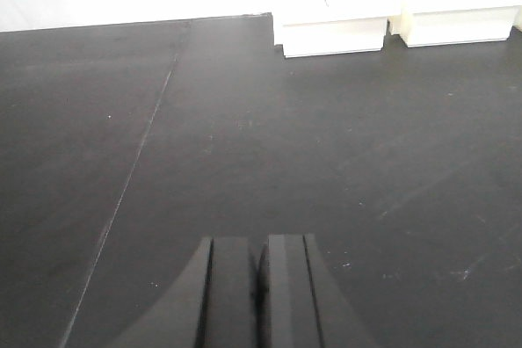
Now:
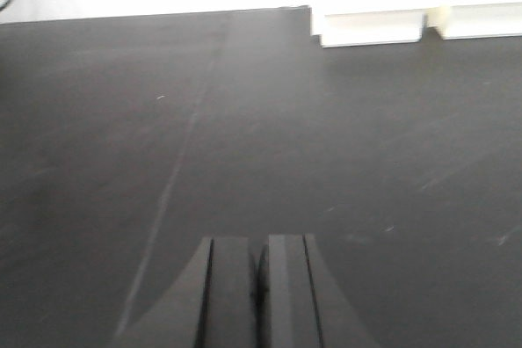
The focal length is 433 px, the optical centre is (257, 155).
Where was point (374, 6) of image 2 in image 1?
[334, 15]
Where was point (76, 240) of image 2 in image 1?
[3, 289]
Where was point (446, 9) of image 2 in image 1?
[409, 16]
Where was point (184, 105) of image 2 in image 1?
[135, 124]
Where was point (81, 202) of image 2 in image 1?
[12, 243]
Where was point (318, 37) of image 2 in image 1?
[281, 46]
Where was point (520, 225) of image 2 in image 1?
[485, 255]
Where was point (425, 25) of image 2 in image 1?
[389, 33]
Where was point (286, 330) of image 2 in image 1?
on the gripper
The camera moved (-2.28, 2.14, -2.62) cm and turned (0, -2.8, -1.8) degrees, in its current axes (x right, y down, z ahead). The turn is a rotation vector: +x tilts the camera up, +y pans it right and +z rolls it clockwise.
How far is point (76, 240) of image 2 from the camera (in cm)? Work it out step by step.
In image 1: (3, 289)
Lens distortion: small
With the camera's turn undone = (3, 289) rotated by (0, 2.8, 1.8) degrees = (27, 278)
Parallax in x = 27 − 76 = -49 px
Pixels from centre = 27 − 257 = -230 px
Depth = (focal length × move right − pixels from centre × move ahead) / parallax = (433 × (-2.28) − (-230) × (-2.62)) / (-49) = (-987.24 − 602.6) / (-49) = -1589.84 / (-49) = 32.4 cm
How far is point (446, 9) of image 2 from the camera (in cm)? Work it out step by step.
In image 1: (409, 16)
Lens distortion: small
With the camera's turn undone = (409, 16) rotated by (0, 2.8, 1.8) degrees = (438, 19)
Parallax in y = 19 − 9 = 10 px
Pixels from centre = 19 − 155 = -136 px
Depth = (focal length × move down − pixels from centre × move ahead) / parallax = (433 × 2.14 − (-136) × (-2.62)) / 10 = (926.62 − 356.32) / 10 = 570.3 / 10 = 57.0 cm
